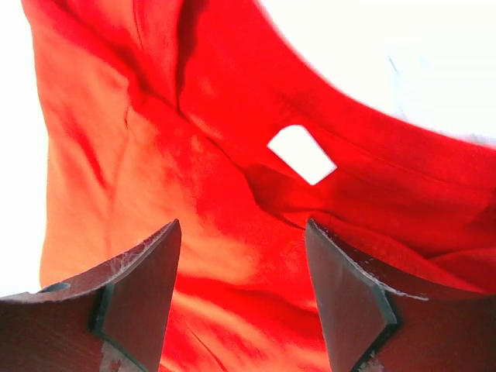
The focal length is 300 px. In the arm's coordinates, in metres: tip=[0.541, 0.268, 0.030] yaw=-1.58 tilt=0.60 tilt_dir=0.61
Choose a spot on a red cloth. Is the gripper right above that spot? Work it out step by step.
Red cloth: pixel (167, 96)
Where the gripper would land: (246, 223)
Error right in the picture ≈ -0.044 m
Error up in the picture ≈ 0.061 m
Picture right, in the arm's axes = (cos(yaw), sin(yaw)) = (cos(-1.58), sin(-1.58)) = (-0.009, -1.000)
Picture up, in the arm's axes = (-sin(yaw), cos(yaw)) = (1.000, -0.009)
Move = error right × picture right + error up × picture up = -0.044 × (-0.009, -1.000) + 0.061 × (1.000, -0.009) = (0.061, 0.043) m
New position = tip + move = (0.541, 0.268) + (0.061, 0.043) = (0.602, 0.311) m
Distance to move = √(0.061² + 0.043²) = 0.075 m
Lined up (within 0.02 m)? 0.075 ≥ 0.02, so no
